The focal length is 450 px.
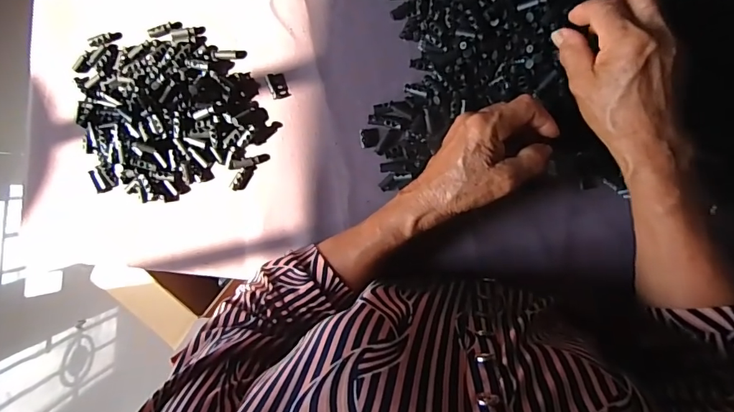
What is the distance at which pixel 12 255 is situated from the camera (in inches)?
78.68

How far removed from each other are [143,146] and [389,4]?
0.268m

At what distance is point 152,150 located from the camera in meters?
0.408

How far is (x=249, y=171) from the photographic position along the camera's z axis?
424 mm

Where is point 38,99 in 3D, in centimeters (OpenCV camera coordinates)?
(-33.5, -10.8, 42.1)

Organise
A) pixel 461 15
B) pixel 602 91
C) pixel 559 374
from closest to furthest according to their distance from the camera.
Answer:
pixel 559 374
pixel 602 91
pixel 461 15

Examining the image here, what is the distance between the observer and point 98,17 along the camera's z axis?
413 millimetres

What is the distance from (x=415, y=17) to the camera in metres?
0.405

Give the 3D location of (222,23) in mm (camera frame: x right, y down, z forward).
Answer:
(-141, -178, 415)

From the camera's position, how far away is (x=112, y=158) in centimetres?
41.3

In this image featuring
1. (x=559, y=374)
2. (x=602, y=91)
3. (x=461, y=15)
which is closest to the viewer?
(x=559, y=374)

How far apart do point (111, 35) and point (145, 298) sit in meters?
0.588

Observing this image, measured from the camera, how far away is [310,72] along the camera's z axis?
420 millimetres

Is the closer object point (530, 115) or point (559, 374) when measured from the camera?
point (559, 374)

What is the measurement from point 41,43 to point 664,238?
57.6 centimetres

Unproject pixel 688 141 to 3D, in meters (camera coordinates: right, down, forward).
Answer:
(0.225, -0.047, 0.335)

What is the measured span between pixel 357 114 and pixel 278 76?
0.086 metres

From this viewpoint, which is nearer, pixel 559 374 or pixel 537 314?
pixel 559 374

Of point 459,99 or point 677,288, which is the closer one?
point 677,288

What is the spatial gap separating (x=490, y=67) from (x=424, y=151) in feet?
0.307

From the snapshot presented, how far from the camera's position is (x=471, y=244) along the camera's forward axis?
0.432 m

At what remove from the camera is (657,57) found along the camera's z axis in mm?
315

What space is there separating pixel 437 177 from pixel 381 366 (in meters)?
0.158
